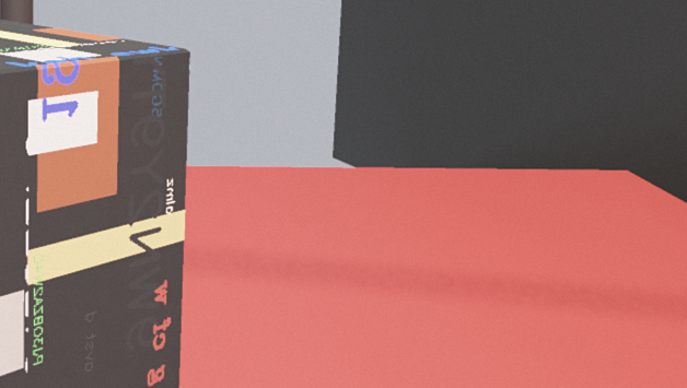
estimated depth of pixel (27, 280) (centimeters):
28
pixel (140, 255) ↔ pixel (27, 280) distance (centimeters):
4
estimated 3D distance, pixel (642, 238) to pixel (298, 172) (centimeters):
30
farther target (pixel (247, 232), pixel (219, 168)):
pixel (219, 168)
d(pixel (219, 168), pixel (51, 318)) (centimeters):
82
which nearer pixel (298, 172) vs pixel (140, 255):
pixel (140, 255)
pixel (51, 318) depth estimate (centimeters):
29
